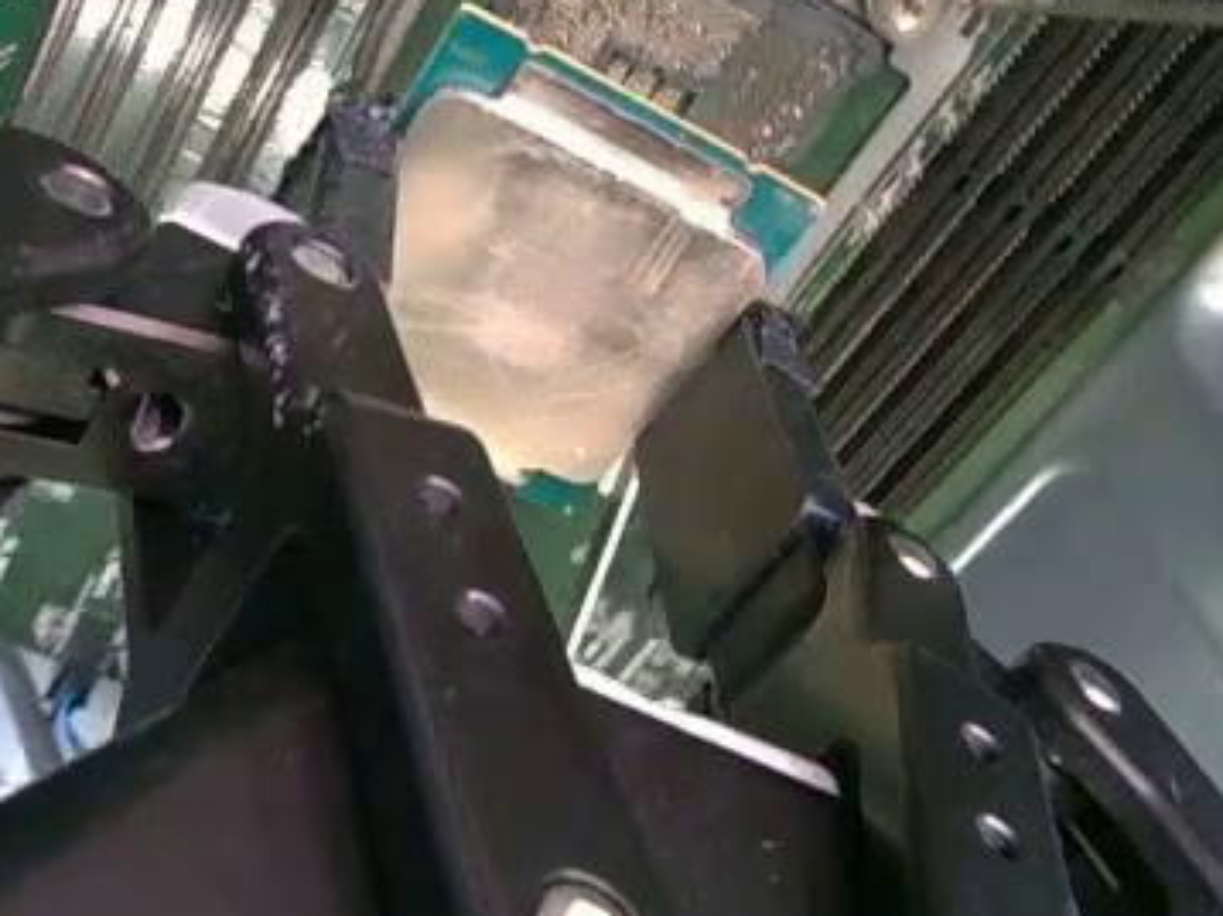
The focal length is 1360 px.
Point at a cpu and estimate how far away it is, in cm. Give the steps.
Pixel: (572, 271)
Edge pixels: (394, 176), (699, 359)
Size in the image = sqrt((699 - 394)**2 + (359 - 176)**2) = 356 px
Physical size ~ 4.0 cm
Distance = focal length * physical size / size in the image = 1360 * 4.0 / 356 = 15.3 cm
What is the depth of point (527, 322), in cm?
14.9
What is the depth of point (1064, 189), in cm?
20.0
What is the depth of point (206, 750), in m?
0.069
